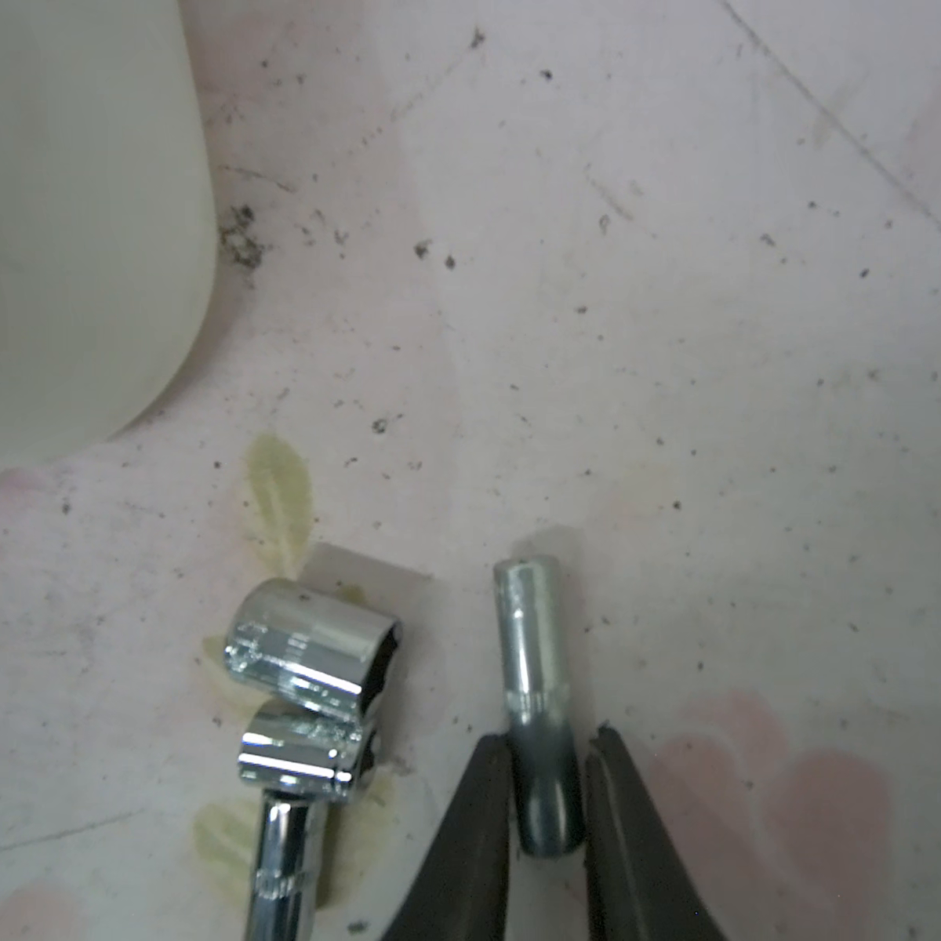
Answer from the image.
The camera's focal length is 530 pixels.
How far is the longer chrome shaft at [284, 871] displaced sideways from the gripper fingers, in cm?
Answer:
My estimate is 4.6 cm to the left.
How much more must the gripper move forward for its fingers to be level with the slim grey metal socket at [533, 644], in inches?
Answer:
About 0.3 in.
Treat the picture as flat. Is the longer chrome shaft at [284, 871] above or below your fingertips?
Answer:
In the picture, the longer chrome shaft at [284, 871] is below the fingertips.
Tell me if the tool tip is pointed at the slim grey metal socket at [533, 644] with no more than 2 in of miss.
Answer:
yes
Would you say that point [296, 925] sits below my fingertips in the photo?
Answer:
Yes.
